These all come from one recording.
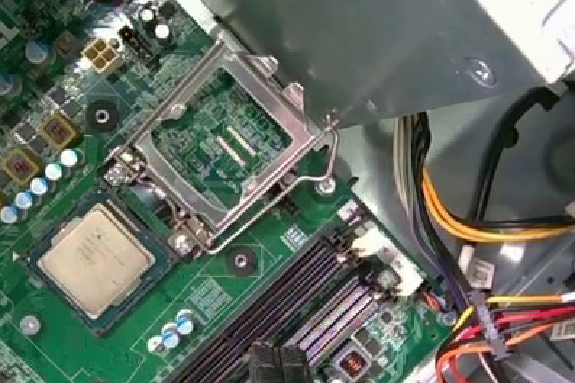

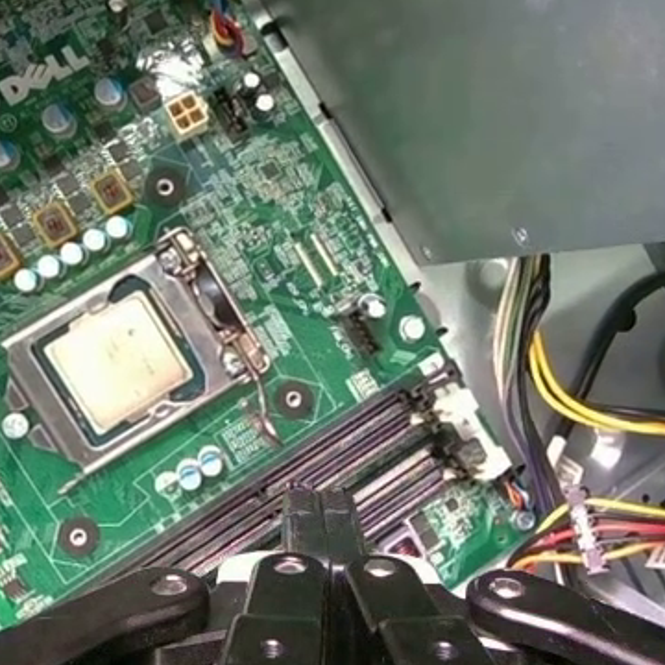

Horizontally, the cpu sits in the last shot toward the left.
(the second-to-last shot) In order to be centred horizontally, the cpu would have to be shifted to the right.
